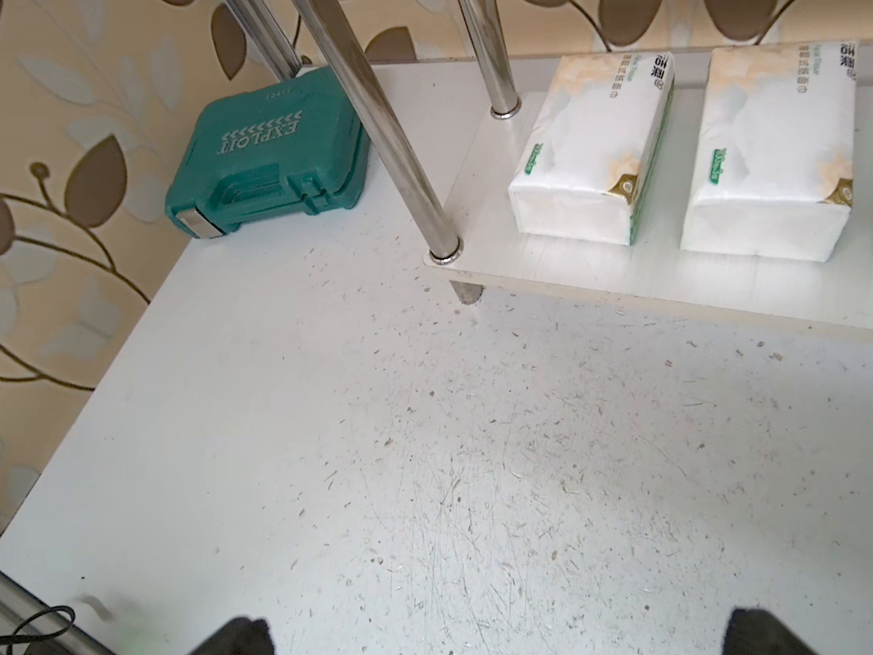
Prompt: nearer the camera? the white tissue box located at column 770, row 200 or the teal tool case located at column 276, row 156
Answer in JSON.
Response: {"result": "white tissue box"}

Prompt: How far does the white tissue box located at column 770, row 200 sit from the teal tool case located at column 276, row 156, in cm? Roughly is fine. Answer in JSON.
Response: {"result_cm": 51}

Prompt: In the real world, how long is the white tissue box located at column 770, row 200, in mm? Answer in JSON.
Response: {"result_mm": 134}

